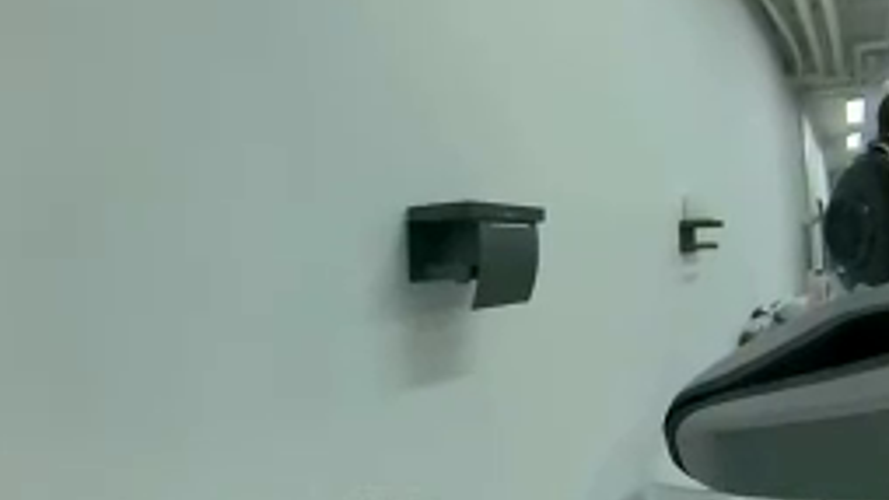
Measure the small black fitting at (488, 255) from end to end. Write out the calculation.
True size ≈ 17.2 cm
Endpoints: (408, 249), (537, 260)
Size in pixels = sqrt((537 - 408)^2 + (260 - 249)^2) = 129 px
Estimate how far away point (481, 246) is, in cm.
61.6
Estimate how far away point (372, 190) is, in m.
0.643
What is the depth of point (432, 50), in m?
0.722
